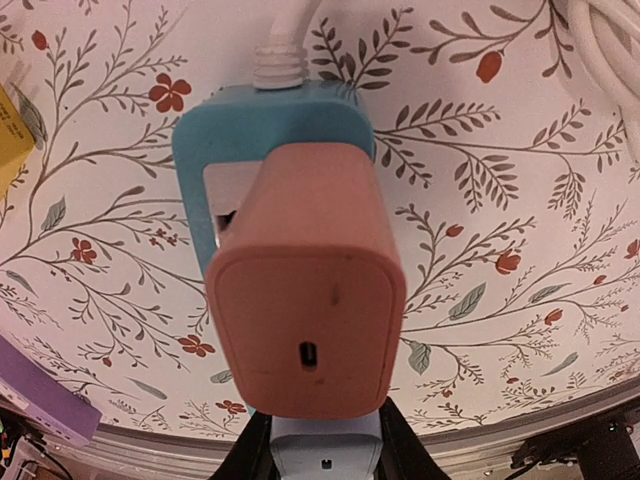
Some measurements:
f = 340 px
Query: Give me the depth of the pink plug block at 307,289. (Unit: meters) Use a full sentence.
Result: The distance from the camera to the pink plug block at 307,289 is 0.045 m.
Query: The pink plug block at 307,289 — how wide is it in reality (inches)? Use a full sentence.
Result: A gripper closing on the pink plug block at 307,289 needs an opening of about 1.1 in.
